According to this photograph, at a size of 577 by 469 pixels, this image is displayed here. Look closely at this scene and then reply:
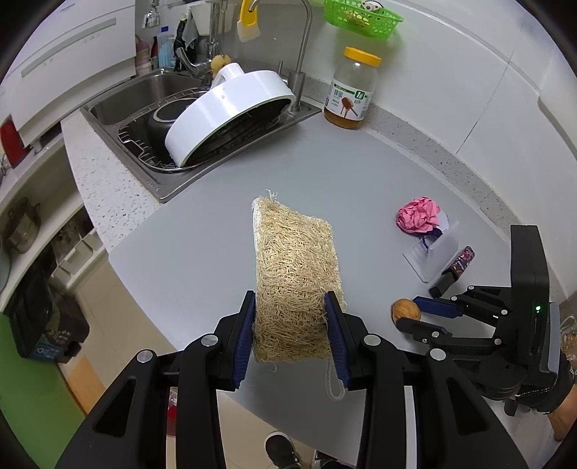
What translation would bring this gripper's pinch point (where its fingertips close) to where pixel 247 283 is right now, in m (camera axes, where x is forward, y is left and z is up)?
(0.081, 0.042, -0.004)

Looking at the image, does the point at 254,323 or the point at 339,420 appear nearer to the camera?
the point at 254,323

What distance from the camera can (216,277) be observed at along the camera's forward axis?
0.684 ft

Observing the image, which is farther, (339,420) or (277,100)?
(277,100)

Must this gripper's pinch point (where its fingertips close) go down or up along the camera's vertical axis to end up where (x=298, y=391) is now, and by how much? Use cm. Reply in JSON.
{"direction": "down", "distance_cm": 9.5}

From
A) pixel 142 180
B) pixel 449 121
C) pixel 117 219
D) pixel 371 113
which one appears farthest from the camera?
pixel 371 113

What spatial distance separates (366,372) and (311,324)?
51 millimetres

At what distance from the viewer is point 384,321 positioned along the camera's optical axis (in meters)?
0.212

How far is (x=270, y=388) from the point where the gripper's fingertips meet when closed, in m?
0.098

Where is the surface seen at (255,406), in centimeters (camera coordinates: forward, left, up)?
(15.2, 3.1, -14.0)

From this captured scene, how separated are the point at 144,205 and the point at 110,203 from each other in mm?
64

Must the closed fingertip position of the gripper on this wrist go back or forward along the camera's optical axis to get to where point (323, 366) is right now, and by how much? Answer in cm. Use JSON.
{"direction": "forward", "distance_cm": 5.0}

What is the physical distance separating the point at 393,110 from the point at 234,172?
37.7 cm

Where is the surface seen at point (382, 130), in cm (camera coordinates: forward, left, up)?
(43.1, -20.9, 26.1)

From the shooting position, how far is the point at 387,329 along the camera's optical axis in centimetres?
20.7

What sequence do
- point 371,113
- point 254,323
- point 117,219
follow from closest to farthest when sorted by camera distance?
1. point 254,323
2. point 117,219
3. point 371,113

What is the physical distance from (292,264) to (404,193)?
297 millimetres

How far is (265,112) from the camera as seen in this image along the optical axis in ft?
1.232

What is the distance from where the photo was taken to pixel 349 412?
0.519 feet

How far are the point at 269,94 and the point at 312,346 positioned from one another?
281 mm

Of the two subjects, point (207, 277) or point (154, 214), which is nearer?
point (207, 277)

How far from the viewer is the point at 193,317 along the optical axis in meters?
0.184

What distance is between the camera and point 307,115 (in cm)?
40.9

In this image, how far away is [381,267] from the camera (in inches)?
9.72

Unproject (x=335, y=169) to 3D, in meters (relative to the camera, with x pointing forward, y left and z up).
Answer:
(0.328, -0.069, 0.117)

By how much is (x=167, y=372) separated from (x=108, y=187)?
1.065 feet

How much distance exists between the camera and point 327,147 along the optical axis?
360 mm
